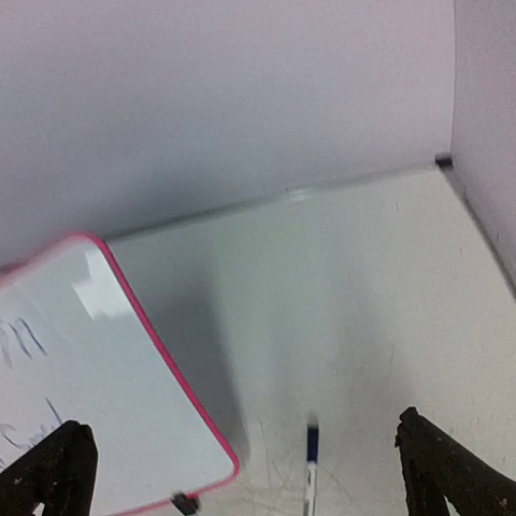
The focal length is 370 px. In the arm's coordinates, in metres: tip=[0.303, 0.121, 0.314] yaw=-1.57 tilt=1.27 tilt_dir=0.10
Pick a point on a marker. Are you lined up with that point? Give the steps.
Marker: pixel (313, 430)
Where the gripper would land, going straight down: below the picture
Offset right in the picture ~ -0.016 m
Offset up in the picture ~ 0.105 m
Picture right, in the arm's axes = (cos(yaw), sin(yaw)) = (cos(-1.57), sin(-1.57)) = (0.001, -1.000)
Picture up, in the arm's axes = (-sin(yaw), cos(yaw)) = (1.000, 0.001)
Move = offset right * picture right + offset up * picture up = -0.016 * (0.001, -1.000) + 0.105 * (1.000, 0.001) = (0.105, 0.016) m
Target = tip + move = (0.303, 0.121) + (0.105, 0.016) = (0.408, 0.137) m
Distance to move = sqrt(0.105**2 + 0.016**2) = 0.106 m
Lined up (within 0.02 m)? 0.106 >= 0.02, so no
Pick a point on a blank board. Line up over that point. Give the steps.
Blank board: pixel (53, 346)
Where the gripper would land, going straight down: below the picture
Offset right in the picture ~ -0.210 m
Offset up in the picture ~ 0.124 m
Picture right, in the arm's axes = (cos(yaw), sin(yaw)) = (cos(-1.57), sin(-1.57)) = (0.001, -1.000)
Picture up, in the arm's axes = (-sin(yaw), cos(yaw)) = (1.000, 0.001)
Move = offset right * picture right + offset up * picture up = -0.210 * (0.001, -1.000) + 0.124 * (1.000, 0.001) = (0.124, 0.210) m
Target = tip + move = (0.303, 0.121) + (0.124, 0.210) = (0.427, 0.331) m
Distance to move = sqrt(0.124**2 + 0.210**2) = 0.244 m
Already lined up (within 0.02 m)? 0.244 >= 0.02, so no
